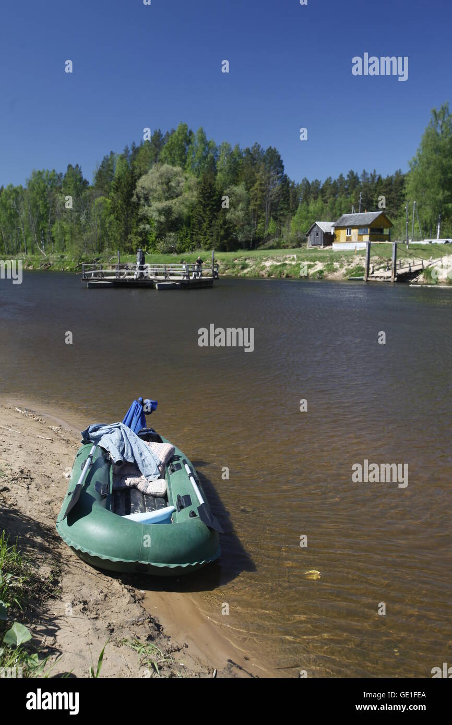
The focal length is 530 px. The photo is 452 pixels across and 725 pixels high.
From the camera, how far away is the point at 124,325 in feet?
79.1

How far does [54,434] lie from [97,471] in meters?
3.29

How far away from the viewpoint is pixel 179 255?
7200cm

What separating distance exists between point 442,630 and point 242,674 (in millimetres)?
2075

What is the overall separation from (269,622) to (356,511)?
8.97 feet

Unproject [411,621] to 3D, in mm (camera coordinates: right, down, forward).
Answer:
(1781, 2493, 5051)

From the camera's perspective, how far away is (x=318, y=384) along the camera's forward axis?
13.7 m

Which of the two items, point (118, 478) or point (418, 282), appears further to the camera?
point (418, 282)

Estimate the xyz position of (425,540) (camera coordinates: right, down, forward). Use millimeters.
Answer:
(2469, 2205, 6508)

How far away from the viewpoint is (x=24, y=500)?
5.97 m

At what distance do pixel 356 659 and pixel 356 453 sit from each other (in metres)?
4.89

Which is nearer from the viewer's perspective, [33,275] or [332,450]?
[332,450]

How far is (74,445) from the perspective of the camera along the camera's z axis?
8773mm

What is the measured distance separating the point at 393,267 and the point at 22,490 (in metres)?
48.5

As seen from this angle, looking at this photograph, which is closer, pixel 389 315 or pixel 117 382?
pixel 117 382

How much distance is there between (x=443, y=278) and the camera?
48.7m

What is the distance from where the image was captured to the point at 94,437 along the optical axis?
23.3 ft

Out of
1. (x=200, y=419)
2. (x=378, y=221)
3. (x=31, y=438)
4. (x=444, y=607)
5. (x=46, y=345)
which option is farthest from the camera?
(x=378, y=221)

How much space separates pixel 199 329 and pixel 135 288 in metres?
26.8

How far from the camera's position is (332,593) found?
5449 mm

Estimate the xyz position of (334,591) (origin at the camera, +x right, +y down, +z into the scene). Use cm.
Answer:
(113, 239, 550)

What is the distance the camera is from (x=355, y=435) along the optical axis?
395 inches

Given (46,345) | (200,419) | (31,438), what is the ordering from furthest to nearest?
(46,345) > (200,419) > (31,438)
